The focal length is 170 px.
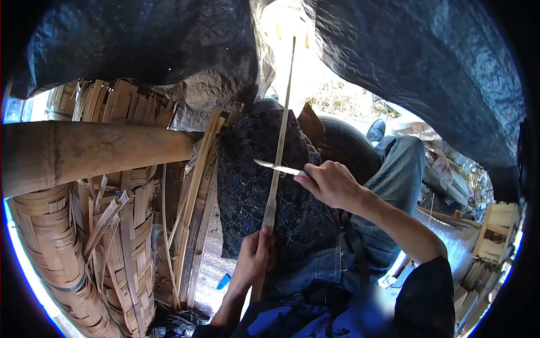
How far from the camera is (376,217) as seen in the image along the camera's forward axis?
0.252m

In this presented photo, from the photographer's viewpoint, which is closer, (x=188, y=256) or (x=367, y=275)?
(x=367, y=275)

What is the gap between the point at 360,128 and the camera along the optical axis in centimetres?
95.7

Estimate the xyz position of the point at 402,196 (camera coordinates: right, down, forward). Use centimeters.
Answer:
(33.0, 8.4, 31.9)

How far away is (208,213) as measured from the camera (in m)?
0.477

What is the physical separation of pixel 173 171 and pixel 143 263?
1.134ft

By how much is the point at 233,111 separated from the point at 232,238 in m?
0.317

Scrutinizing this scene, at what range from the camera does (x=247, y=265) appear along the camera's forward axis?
25.9cm

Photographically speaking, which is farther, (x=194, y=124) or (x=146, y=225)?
(x=194, y=124)

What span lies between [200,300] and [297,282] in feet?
1.827

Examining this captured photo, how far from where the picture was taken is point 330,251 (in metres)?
0.292

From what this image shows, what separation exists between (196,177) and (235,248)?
234 millimetres

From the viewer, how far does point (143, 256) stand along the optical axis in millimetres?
388

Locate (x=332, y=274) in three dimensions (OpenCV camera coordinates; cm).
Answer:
(11.7, 20.0, 24.5)

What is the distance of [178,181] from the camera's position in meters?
0.534

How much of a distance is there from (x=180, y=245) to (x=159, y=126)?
0.406m

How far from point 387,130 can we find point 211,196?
118.4 cm

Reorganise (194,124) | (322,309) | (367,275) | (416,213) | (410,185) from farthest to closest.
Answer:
(194,124) > (416,213) > (410,185) > (367,275) > (322,309)

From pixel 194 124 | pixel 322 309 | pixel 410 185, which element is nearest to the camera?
pixel 322 309

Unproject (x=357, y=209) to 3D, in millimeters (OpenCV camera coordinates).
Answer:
(163, 85, 269)

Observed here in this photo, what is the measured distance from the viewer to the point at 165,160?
0.329m

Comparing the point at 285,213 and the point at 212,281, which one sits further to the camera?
the point at 212,281

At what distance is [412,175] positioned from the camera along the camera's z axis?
0.328 metres
